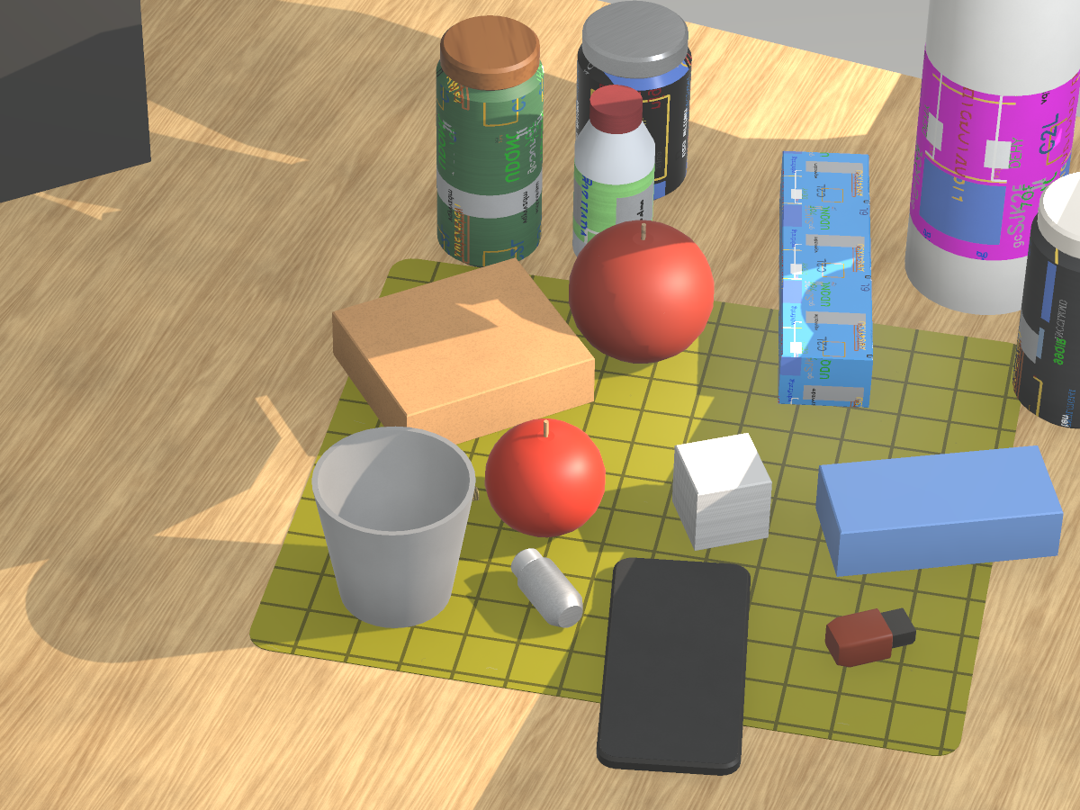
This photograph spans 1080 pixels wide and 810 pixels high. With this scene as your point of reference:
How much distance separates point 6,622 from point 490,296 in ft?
1.127

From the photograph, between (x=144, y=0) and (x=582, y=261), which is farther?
(x=144, y=0)

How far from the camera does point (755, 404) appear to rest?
83.28 inches

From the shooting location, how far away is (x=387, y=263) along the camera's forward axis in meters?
2.209

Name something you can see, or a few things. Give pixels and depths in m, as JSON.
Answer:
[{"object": "cube", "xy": [721, 491], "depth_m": 1.999}, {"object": "plug", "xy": [868, 636], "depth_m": 1.949}]

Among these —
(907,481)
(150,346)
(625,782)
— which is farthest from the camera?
(150,346)

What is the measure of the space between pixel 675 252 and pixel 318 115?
1.036 ft

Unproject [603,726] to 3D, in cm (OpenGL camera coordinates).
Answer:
(3.2, -16.2, -191.1)

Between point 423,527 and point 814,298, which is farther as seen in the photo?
point 814,298

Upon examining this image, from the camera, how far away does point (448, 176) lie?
2168 mm

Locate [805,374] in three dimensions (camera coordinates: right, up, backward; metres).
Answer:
(0.147, 0.017, -2.100)

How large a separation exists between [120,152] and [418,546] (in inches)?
11.31

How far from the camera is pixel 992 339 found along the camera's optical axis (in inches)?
85.12

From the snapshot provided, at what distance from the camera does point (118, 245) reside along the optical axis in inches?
87.35

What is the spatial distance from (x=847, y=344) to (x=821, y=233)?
10.0cm

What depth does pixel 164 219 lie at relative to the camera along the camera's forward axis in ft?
7.343

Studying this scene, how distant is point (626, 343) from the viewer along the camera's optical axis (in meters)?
2.103

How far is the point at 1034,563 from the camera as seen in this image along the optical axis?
2020 millimetres
